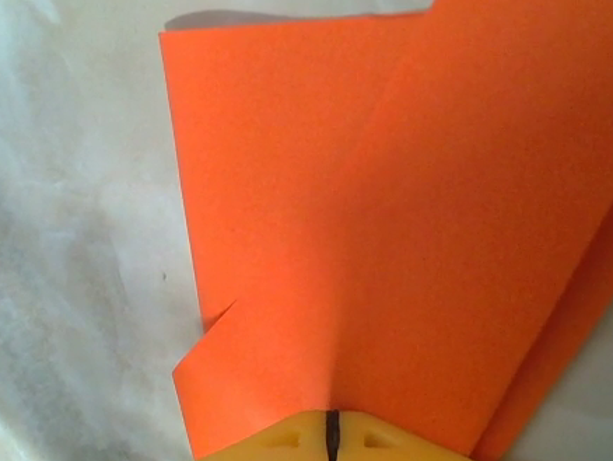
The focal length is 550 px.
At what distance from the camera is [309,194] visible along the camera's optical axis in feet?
0.285

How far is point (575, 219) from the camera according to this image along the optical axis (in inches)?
2.47

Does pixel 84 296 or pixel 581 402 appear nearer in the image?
pixel 581 402

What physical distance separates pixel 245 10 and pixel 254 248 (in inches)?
1.59

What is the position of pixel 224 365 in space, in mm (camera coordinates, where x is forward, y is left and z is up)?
(112, 16, -27)

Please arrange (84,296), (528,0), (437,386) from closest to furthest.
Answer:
1. (528,0)
2. (437,386)
3. (84,296)

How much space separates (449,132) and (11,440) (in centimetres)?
24.3

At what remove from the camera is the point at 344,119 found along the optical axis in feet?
0.256

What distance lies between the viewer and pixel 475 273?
7.4 centimetres

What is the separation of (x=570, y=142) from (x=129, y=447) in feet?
0.475

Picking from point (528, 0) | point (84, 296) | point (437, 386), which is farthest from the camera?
point (84, 296)

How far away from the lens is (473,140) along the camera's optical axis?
0.068 m

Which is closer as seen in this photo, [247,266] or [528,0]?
[528,0]

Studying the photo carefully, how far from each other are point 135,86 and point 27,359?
12.9cm

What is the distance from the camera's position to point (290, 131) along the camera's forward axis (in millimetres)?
85

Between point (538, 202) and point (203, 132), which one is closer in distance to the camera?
point (538, 202)

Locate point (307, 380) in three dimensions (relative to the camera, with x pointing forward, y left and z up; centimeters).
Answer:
(9.7, 0.0, -2.6)

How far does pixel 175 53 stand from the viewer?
91mm

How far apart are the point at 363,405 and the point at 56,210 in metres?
0.091

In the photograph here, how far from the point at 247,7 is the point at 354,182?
29 mm

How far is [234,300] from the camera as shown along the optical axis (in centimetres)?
10.6

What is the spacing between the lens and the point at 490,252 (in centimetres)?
7.1

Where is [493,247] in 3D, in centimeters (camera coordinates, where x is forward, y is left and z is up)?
(7.1, -2.4, -0.2)
